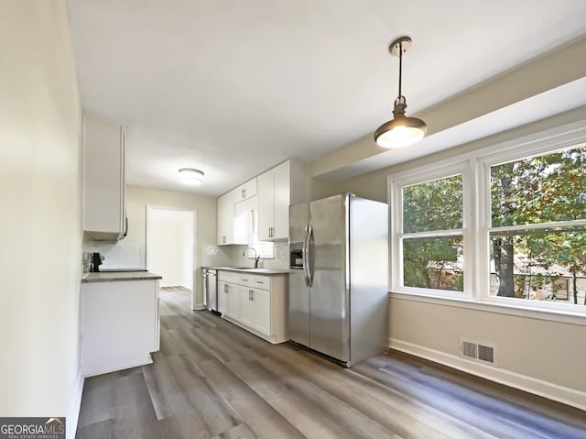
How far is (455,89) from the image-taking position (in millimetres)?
2277

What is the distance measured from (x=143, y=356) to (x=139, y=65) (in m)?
2.72

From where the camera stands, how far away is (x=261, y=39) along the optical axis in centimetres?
177

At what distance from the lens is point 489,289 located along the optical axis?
272 centimetres

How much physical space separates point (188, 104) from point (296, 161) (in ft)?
5.94

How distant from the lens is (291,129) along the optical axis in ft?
9.96

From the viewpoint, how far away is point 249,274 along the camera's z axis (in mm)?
4109

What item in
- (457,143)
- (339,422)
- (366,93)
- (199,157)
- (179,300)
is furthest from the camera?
(179,300)

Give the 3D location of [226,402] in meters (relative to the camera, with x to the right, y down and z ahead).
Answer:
(-0.52, 1.42, 2.20)

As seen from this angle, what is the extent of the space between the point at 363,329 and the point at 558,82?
2.59 meters

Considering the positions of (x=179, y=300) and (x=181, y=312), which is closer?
(x=181, y=312)

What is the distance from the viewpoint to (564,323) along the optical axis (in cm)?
220

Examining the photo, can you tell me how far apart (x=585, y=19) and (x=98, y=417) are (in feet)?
13.1

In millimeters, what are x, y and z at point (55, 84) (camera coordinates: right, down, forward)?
(-1050, -595, 1251)

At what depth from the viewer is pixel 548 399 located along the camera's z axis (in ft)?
7.25

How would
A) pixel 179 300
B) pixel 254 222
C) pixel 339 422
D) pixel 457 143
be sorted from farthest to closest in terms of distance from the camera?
pixel 179 300 > pixel 254 222 > pixel 457 143 > pixel 339 422

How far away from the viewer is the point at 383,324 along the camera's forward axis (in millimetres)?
3336

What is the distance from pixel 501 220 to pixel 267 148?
2.61 metres

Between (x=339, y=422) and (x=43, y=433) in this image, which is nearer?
(x=43, y=433)

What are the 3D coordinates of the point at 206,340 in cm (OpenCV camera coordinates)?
(-115, 160, 376)

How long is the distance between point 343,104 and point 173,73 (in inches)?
55.5

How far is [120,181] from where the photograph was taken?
287cm

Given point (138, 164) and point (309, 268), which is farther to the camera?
point (138, 164)
